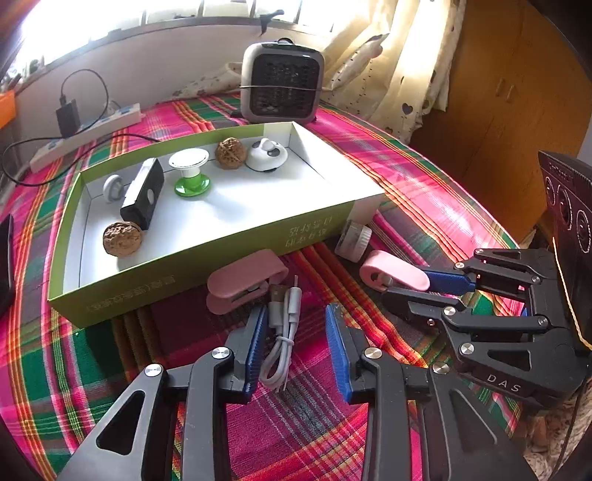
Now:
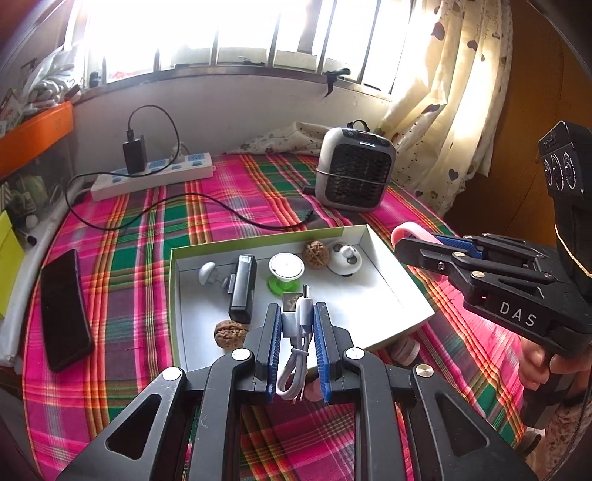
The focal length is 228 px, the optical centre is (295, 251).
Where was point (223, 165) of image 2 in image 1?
[153, 111]
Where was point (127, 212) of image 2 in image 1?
[59, 170]
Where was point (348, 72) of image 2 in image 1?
[282, 13]
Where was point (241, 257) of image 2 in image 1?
[144, 163]
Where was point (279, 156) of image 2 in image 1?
[211, 97]
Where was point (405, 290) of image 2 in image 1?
[344, 177]
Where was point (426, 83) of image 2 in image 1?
[367, 16]
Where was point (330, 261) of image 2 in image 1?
[248, 157]
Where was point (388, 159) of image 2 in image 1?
[315, 65]
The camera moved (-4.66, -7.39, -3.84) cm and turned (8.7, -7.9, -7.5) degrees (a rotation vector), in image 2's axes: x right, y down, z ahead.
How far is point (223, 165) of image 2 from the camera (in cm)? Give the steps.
In image 1: (153, 111)
Lens distortion: too large to triangulate
Depth ≈ 44.2 cm
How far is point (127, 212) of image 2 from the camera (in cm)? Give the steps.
In image 1: (59, 170)
Lens distortion: too large to triangulate
Depth ≈ 29.1 cm
